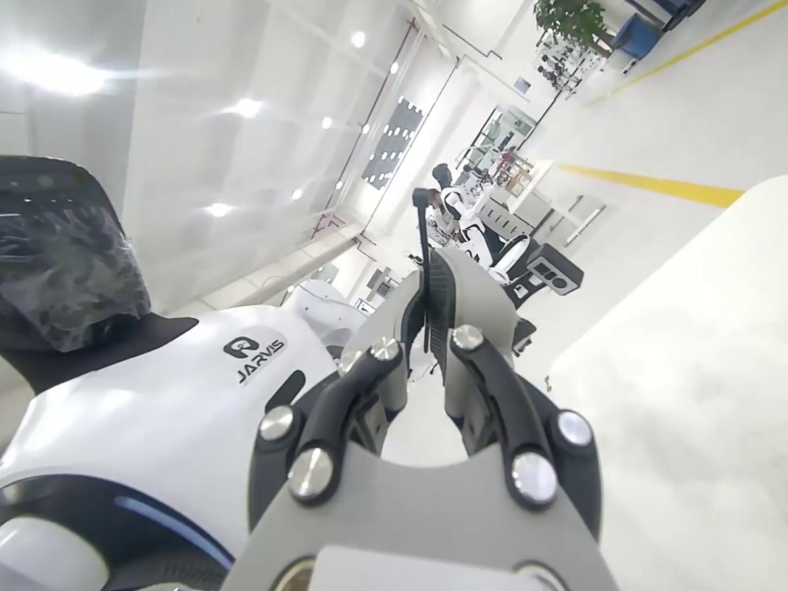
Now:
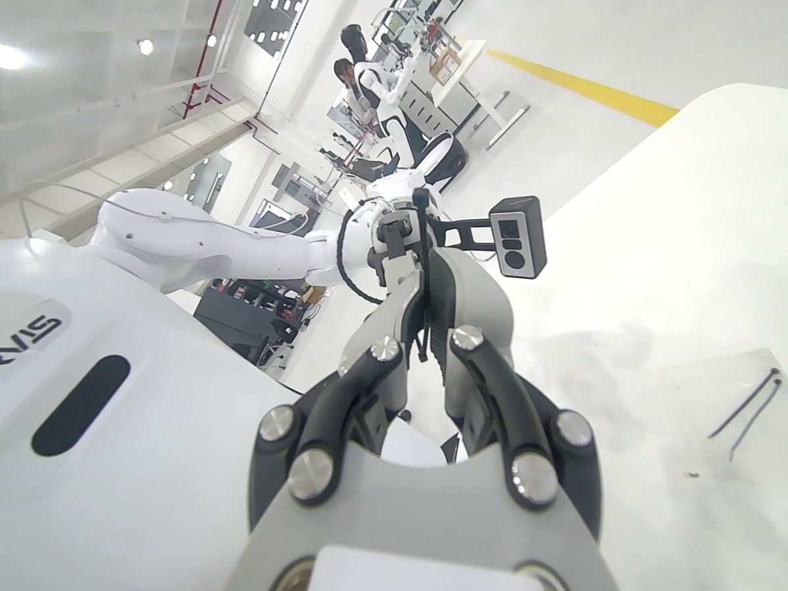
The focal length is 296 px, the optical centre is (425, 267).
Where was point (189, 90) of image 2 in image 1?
[318, 219]
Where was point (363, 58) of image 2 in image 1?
[448, 185]
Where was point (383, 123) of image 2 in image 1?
[464, 231]
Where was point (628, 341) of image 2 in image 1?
[721, 420]
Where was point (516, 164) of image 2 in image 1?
[596, 258]
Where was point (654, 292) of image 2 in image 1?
[741, 368]
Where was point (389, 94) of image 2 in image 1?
[469, 210]
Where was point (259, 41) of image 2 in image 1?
[370, 181]
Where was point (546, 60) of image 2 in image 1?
[616, 167]
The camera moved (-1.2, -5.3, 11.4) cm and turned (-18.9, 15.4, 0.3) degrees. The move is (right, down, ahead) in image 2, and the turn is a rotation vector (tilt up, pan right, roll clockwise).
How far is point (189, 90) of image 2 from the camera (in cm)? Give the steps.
Same point in image 1: (318, 219)
Lens distortion: small
Corrected for the turn = (318, 219) rotated by (18.9, -15.4, -0.3) degrees = (191, 91)
Parallax in x = 191 − 189 = 2 px, too small to triangulate
Depth by eye ≈ 556.4 cm
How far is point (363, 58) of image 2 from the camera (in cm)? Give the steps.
Same point in image 1: (448, 185)
Lens distortion: small
Corrected for the turn = (448, 185) rotated by (18.9, -15.4, -0.3) degrees = (363, 61)
Parallax in y = 61 − 58 = 3 px, too small to triangulate
Depth by eye ≈ 245.8 cm
